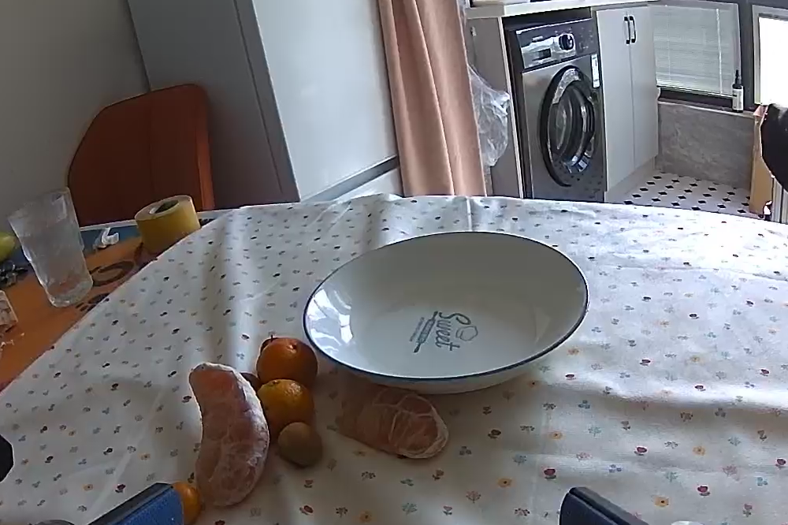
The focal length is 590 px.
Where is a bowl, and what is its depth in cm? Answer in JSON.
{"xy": [447, 310], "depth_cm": 45.9}
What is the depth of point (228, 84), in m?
1.16
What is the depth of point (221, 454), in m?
0.34
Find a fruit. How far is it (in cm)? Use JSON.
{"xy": [285, 400], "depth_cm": 36.3}
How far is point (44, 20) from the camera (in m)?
1.13
